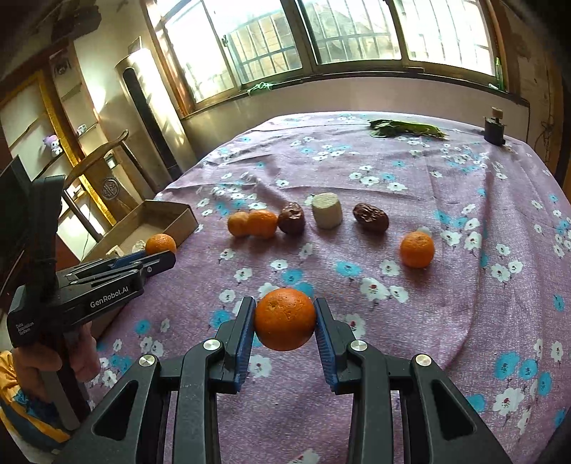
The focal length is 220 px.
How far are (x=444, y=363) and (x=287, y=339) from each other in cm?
11.5

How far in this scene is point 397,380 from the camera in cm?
6.1

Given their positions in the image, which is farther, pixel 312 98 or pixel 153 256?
pixel 312 98

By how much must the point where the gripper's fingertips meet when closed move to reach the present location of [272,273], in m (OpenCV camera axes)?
(-0.011, -0.010, 0.091)

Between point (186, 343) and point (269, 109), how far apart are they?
5.179 feet

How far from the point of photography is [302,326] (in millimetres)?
100

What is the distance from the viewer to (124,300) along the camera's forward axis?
0.122 metres

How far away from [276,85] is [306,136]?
1071mm

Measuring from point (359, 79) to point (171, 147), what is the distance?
1.591 metres

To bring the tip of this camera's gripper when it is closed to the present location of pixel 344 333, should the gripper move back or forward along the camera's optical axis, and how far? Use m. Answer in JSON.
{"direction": "back", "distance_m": 0.044}

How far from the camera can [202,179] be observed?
0.472 metres

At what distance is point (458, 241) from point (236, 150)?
0.546 meters

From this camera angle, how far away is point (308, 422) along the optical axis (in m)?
0.115

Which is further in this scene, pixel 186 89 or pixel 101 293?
pixel 186 89

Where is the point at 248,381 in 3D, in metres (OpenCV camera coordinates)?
(-0.027, 0.106, 0.148)

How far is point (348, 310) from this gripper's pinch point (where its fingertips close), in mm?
65

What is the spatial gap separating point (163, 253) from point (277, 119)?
2.316 feet

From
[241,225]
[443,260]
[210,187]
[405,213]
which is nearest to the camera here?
[443,260]

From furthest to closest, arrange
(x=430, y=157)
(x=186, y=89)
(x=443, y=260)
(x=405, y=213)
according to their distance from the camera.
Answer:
(x=186, y=89) → (x=430, y=157) → (x=405, y=213) → (x=443, y=260)

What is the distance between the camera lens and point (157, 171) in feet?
5.830

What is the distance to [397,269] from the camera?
183 mm

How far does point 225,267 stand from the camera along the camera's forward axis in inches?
9.72

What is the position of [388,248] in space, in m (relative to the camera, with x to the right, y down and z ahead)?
(0.106, 0.002, 0.201)

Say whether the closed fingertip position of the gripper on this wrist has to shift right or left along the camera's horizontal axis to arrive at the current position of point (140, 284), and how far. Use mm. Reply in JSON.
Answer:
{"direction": "left", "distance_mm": 107}

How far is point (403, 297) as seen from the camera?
162 mm

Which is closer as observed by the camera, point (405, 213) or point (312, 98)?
point (405, 213)

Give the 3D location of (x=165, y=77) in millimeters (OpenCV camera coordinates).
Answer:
(-1105, -1591, 1377)
